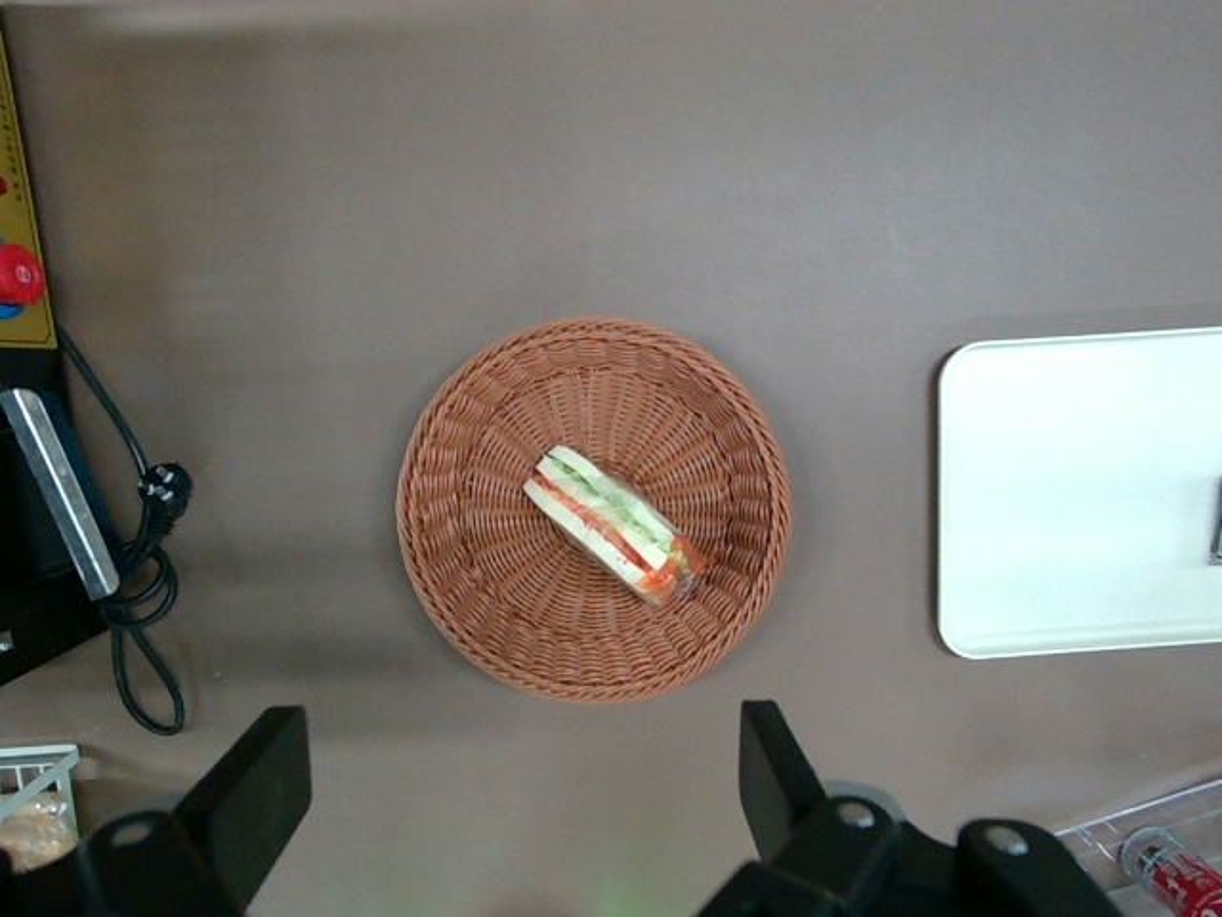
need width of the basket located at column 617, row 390 29.4 cm
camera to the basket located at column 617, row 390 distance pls 58.7 cm
